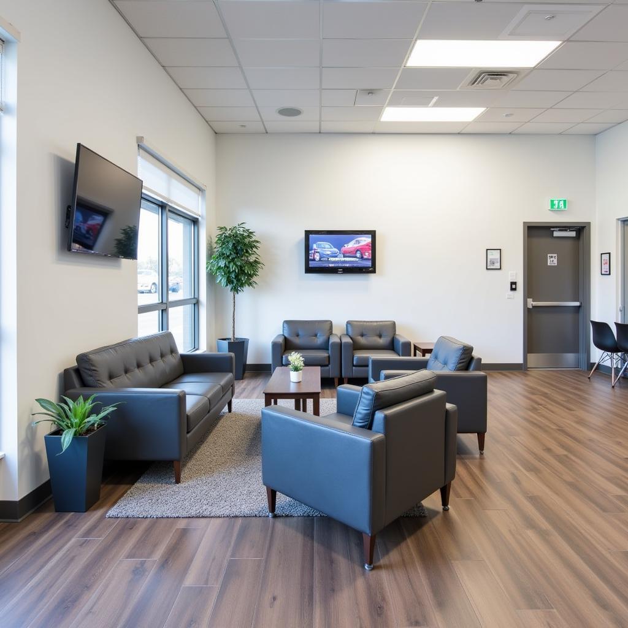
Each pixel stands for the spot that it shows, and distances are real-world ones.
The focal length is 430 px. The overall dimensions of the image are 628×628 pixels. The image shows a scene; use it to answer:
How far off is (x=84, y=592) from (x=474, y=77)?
5.15 metres

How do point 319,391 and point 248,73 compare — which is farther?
point 248,73

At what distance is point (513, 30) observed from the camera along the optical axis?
3.57 m

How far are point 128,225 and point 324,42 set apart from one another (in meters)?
2.33

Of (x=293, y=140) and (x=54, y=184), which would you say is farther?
(x=293, y=140)

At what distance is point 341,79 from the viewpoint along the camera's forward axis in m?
4.47

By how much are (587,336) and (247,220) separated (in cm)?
533

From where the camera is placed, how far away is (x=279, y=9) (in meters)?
3.32

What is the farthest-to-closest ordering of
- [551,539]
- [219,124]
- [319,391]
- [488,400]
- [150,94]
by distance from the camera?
[219,124] → [488,400] → [150,94] → [319,391] → [551,539]

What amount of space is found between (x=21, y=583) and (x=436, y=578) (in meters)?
1.79

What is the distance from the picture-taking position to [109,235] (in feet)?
10.2

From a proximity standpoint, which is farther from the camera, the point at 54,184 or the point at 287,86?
the point at 287,86

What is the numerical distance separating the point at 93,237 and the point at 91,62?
1231 millimetres

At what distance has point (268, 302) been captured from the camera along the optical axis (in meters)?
6.31

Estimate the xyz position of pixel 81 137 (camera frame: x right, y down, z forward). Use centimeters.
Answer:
(-156, -118, 288)

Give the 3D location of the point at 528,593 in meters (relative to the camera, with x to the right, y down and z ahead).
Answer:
(0.89, 1.17, 1.79)

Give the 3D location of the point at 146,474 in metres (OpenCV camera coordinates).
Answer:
(-1.14, 1.10, 2.93)

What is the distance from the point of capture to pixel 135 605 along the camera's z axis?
1.72 meters

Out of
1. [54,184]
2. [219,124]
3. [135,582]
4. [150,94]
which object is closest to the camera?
[135,582]

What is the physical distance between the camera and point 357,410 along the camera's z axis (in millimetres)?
2053

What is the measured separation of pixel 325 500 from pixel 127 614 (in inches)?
36.1

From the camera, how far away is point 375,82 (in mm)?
4547

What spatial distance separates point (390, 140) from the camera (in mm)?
6230
